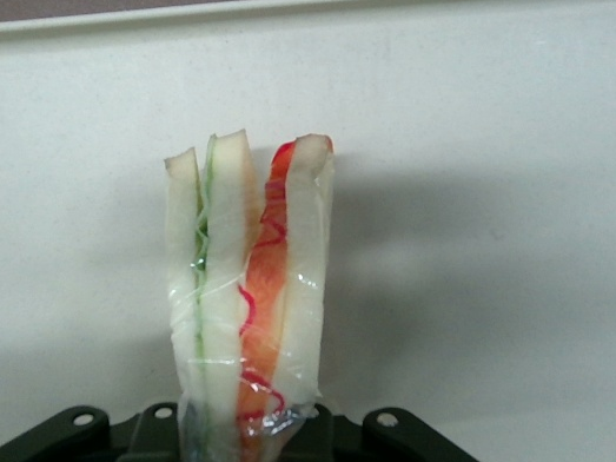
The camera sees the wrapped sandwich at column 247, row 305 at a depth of 131mm.
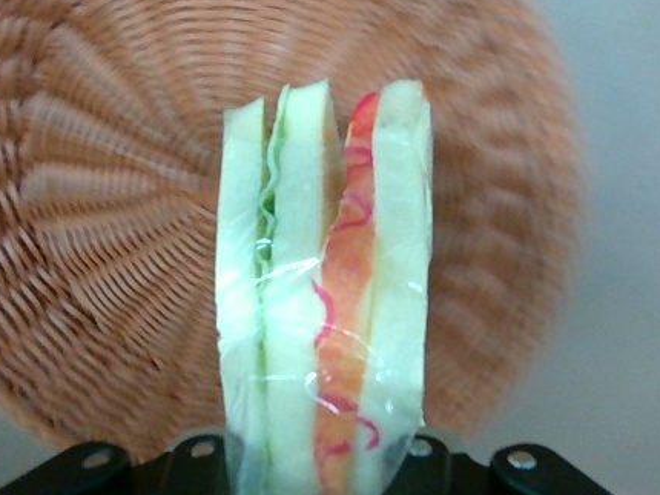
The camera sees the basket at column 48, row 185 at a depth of 298mm.
